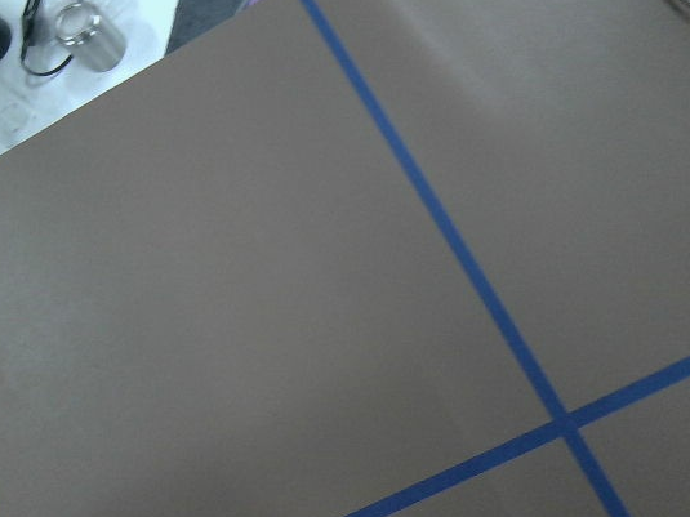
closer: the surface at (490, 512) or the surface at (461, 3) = The surface at (490, 512)
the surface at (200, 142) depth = 480 millimeters
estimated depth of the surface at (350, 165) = 444 millimeters
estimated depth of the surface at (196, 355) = 427 millimeters
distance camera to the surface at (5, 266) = 489 millimeters
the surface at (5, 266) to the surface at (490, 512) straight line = 418 millimeters
